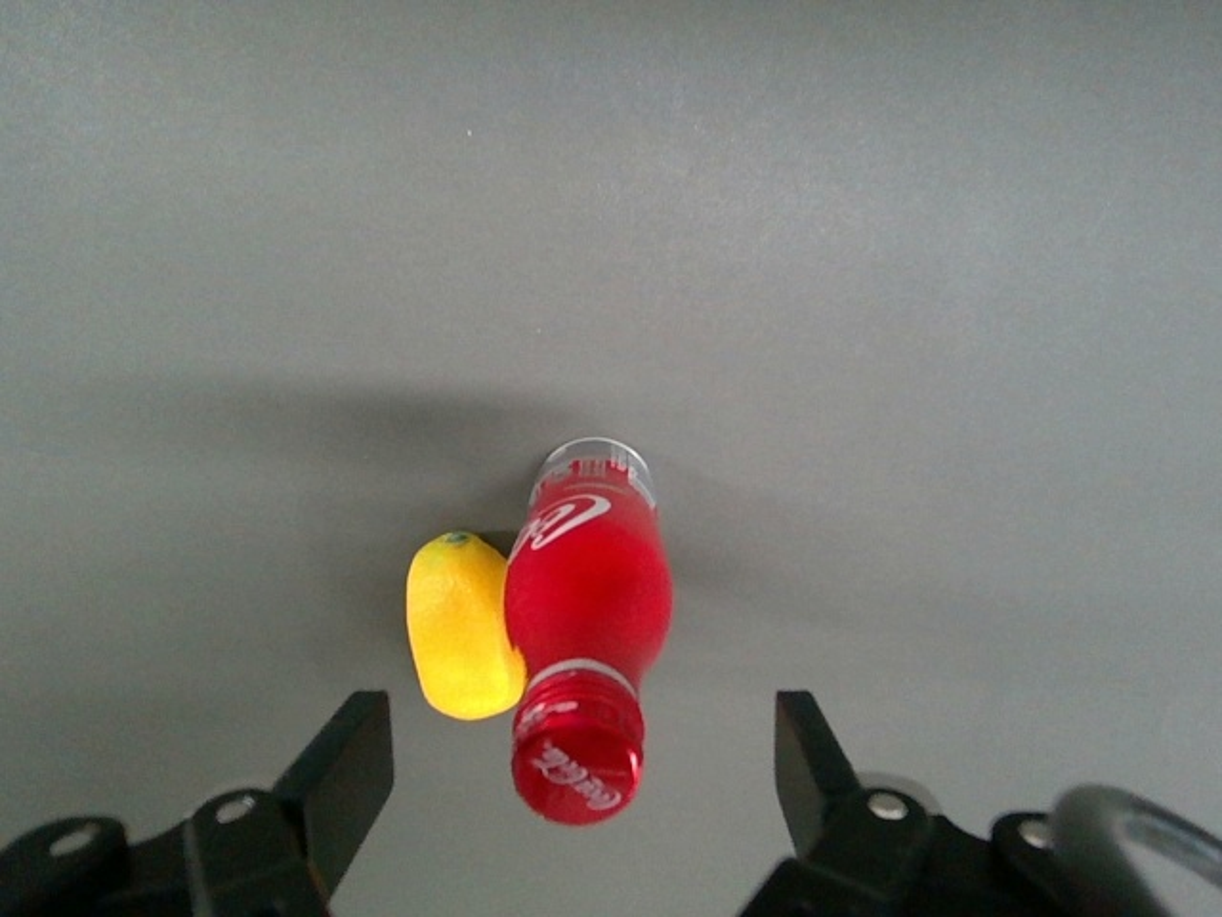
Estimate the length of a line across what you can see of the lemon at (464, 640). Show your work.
Actual size ≈ 7.7 cm
Opposite edges: (446, 535), (478, 719)
Size in pixels = √((478 − 446)² + (719 − 535)²) = 187 px
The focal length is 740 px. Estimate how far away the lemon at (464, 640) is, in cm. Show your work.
Distance = focal length × actual size / size in pixels = 740 × 7.7 / 187 = 30.5 cm
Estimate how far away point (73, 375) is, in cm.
29.8
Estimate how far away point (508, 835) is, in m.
0.361
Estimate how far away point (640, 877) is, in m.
0.370
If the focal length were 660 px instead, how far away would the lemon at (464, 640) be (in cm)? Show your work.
Distance = focal length × actual size / size in pixels = 660 × 7.7 / 187 = 27.2 cm
